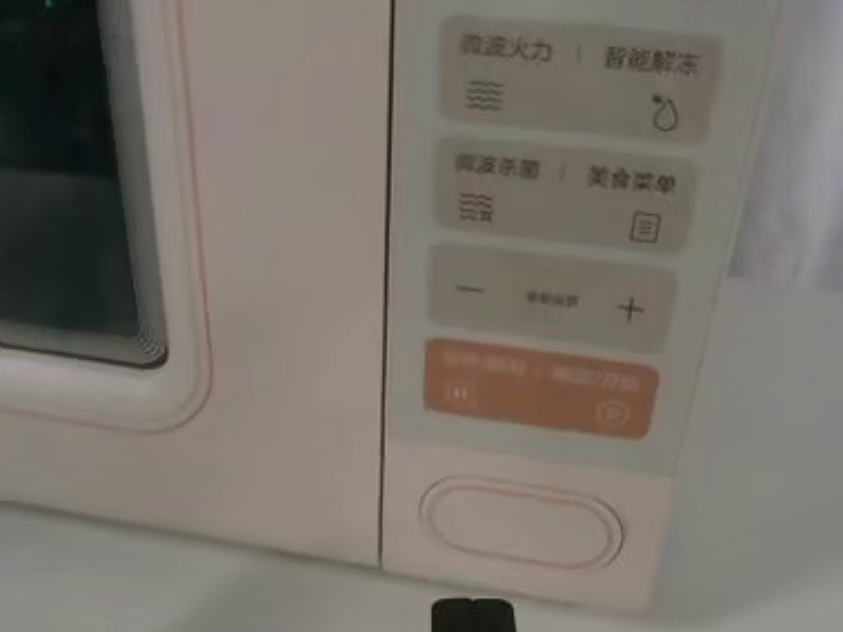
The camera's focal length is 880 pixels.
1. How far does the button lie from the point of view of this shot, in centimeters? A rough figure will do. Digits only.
25
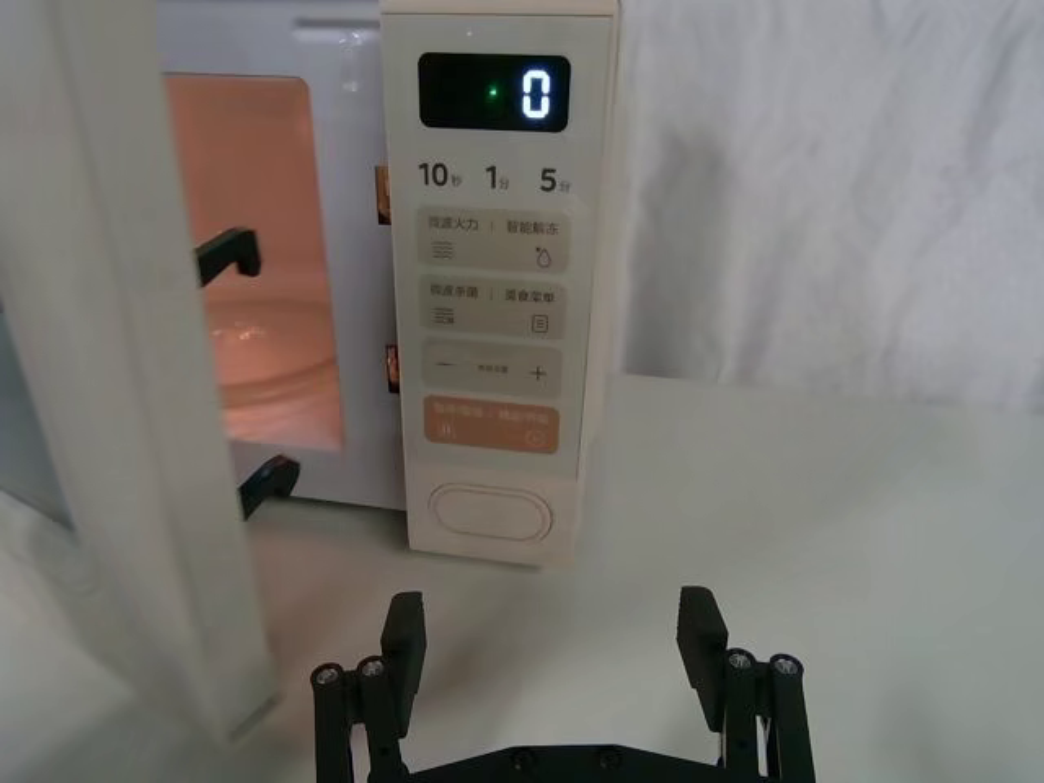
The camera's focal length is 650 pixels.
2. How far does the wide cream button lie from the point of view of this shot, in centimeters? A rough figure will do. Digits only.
30
